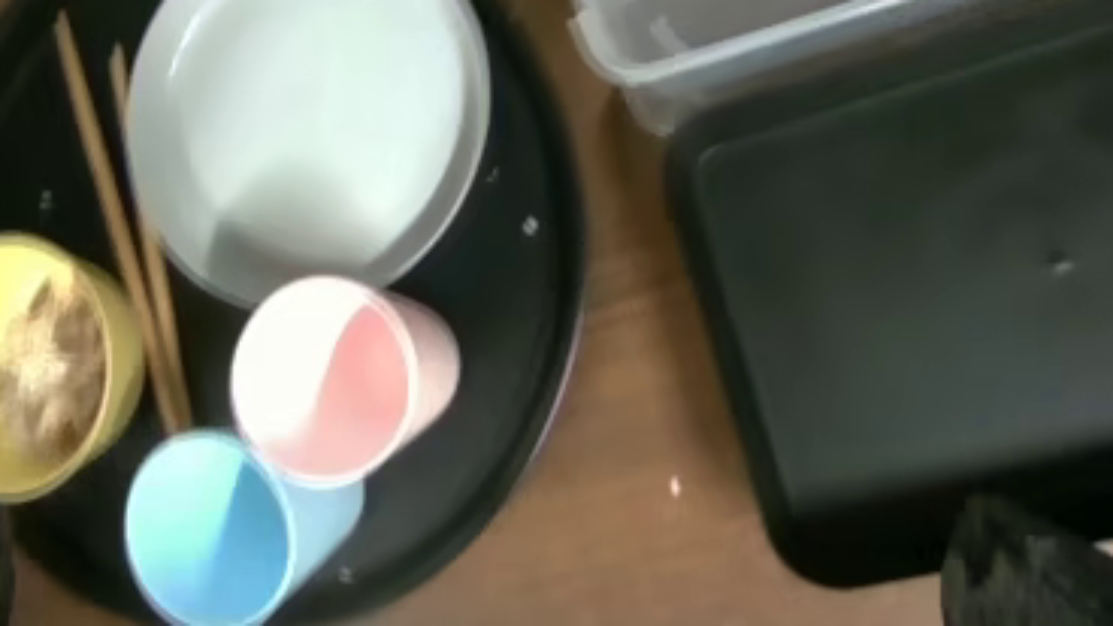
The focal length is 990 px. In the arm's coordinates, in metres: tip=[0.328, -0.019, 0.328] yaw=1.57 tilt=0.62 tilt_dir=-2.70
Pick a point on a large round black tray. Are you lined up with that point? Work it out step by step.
Large round black tray: at (497, 276)
Going straight down, the gripper lands at: (709, 357)
Offset right in the image: about -0.092 m
Offset up in the image: about 0.035 m
Image right, in the arm's axes = (cos(yaw), sin(yaw)) = (cos(1.57), sin(1.57)) = (0.001, 1.000)
Image up, in the arm's axes = (-sin(yaw), cos(yaw)) = (-1.000, 0.001)
Move = offset right * image right + offset up * image up = -0.092 * (0.001, 1.000) + 0.035 * (-1.000, 0.001) = (-0.035, -0.092) m
Goal = tip + move = (0.328, -0.019) + (-0.035, -0.092) = (0.293, -0.111) m
Distance to move = sqrt((-0.035)^2 + (-0.092)^2) = 0.098 m
Lined up (within 0.02 m)? 0.098 >= 0.02, so no
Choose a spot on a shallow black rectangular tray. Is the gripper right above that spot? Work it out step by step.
Shallow black rectangular tray: at (1069, 243)
Going straight down, the gripper lands at: (709, 357)
Offset right in the image: about 0.137 m
Offset up in the image: about 0.046 m
Image right, in the arm's axes = (cos(yaw), sin(yaw)) = (cos(1.57), sin(1.57)) = (0.001, 1.000)
Image up, in the arm's axes = (-sin(yaw), cos(yaw)) = (-1.000, 0.001)
Move = offset right * image right + offset up * image up = 0.137 * (0.001, 1.000) + 0.046 * (-1.000, 0.001) = (-0.046, 0.137) m
Goal = tip + move = (0.328, -0.019) + (-0.046, 0.137) = (0.282, 0.118) m
Distance to move = sqrt((-0.046)^2 + 0.137^2) = 0.145 m
Lined up (within 0.02 m)? 0.145 >= 0.02, so no
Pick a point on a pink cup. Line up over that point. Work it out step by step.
Pink cup: at (349, 355)
Going straight down, the gripper lands at: (709, 357)
Offset right in the image: about -0.144 m
Offset up in the image: about 0.001 m
Image right, in the arm's axes = (cos(yaw), sin(yaw)) = (cos(1.57), sin(1.57)) = (0.001, 1.000)
Image up, in the arm's axes = (-sin(yaw), cos(yaw)) = (-1.000, 0.001)
Move = offset right * image right + offset up * image up = -0.144 * (0.001, 1.000) + 0.001 * (-1.000, 0.001) = (-0.001, -0.144) m
Goal = tip + move = (0.328, -0.019) + (-0.001, -0.144) = (0.327, -0.163) m
Distance to move = sqrt((-0.001)^2 + (-0.144)^2) = 0.144 m
Lined up to begin with (within 0.02 m)? 0.144 >= 0.02, so no
